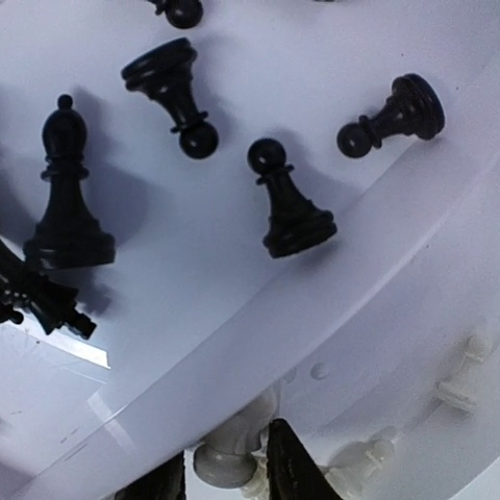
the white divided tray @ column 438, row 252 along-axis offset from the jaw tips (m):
0.015
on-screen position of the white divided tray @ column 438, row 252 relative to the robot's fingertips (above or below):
above
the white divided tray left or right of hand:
right
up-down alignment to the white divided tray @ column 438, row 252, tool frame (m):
up 0.052
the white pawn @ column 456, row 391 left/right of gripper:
right
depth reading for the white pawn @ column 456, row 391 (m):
0.088
